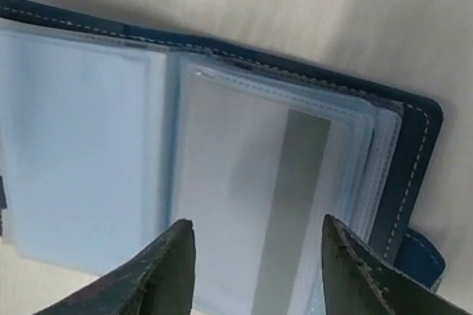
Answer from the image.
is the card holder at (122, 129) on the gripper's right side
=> no
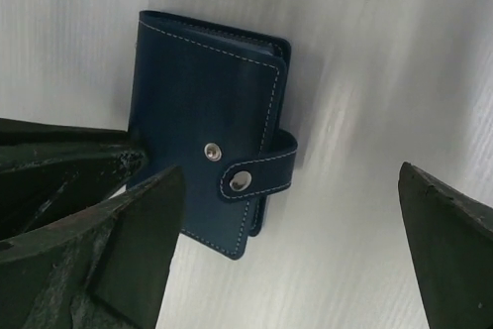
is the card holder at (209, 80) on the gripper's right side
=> no
